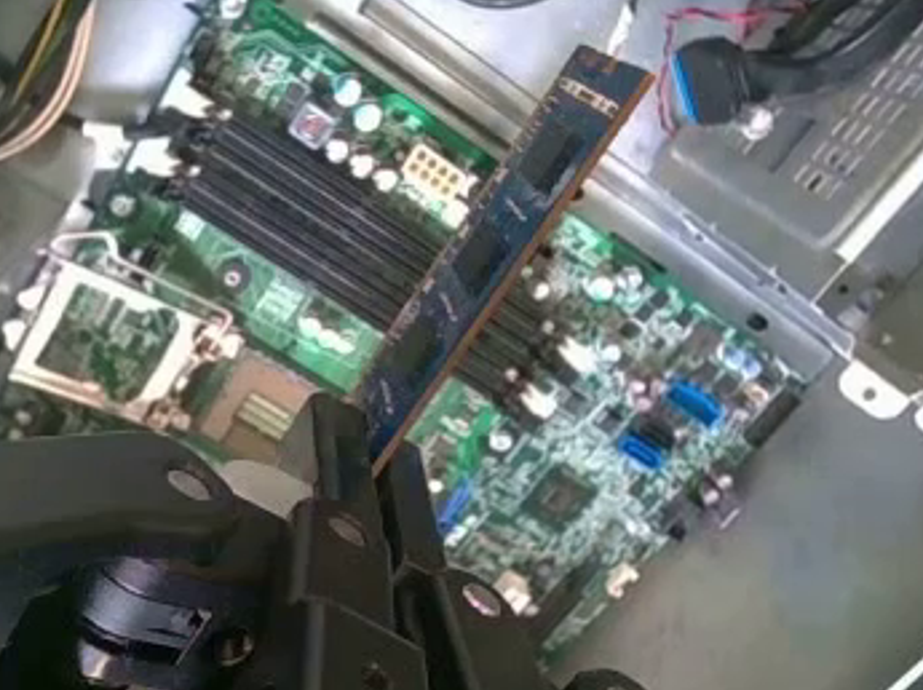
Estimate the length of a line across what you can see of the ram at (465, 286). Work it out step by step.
Real span ≈ 6.1 cm
Endpoints: (369, 431), (617, 59)
Span in pixels = √((617 − 369)² + (431 − 59)²) = 447 px
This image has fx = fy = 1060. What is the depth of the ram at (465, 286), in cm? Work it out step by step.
Depth = focal length × real span / span in pixels = 1060 × 6.1 / 447 = 14.5 cm
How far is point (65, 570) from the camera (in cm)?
10.0
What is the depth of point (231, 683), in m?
0.112
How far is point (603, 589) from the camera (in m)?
0.418
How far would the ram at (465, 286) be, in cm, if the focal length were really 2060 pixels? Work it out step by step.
Depth = focal length × real span / span in pixels = 2060 × 6.1 / 447 = 28.1 cm
